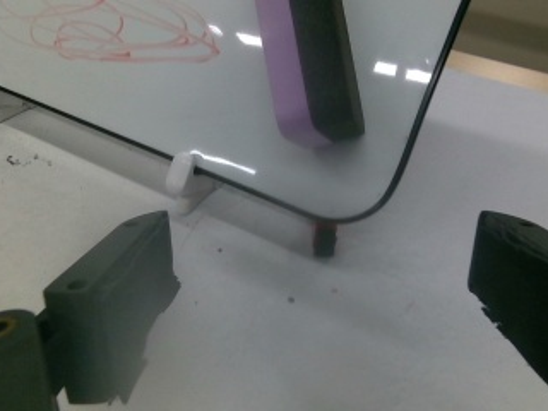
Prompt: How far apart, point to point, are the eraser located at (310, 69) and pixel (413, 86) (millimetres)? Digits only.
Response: 58

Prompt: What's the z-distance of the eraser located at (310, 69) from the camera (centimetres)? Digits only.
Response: 13.1

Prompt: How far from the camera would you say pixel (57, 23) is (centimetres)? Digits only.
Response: 23.2

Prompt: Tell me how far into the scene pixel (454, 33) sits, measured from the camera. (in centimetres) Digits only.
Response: 15.7

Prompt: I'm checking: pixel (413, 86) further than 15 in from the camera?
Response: no

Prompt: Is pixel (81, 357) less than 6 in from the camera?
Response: yes

